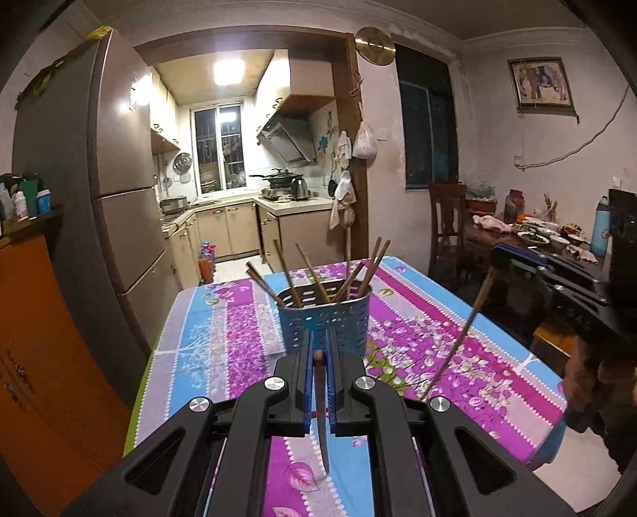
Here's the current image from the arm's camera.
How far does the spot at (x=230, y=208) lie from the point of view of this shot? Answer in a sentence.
The estimated depth of the spot at (x=230, y=208) from the camera is 293.7 centimetres.
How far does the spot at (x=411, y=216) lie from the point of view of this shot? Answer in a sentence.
The estimated depth of the spot at (x=411, y=216) from the camera is 183.7 centimetres.
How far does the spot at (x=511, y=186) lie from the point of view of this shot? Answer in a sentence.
The estimated depth of the spot at (x=511, y=186) from the camera is 159.9 centimetres.
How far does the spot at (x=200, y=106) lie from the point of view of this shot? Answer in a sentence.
The estimated depth of the spot at (x=200, y=106) from the camera is 264.6 centimetres.
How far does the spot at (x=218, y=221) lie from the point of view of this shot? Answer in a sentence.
The estimated depth of the spot at (x=218, y=221) from the camera is 292.3 centimetres.
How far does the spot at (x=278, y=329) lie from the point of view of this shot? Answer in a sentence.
The estimated depth of the spot at (x=278, y=329) from the camera is 53.5 centimetres.
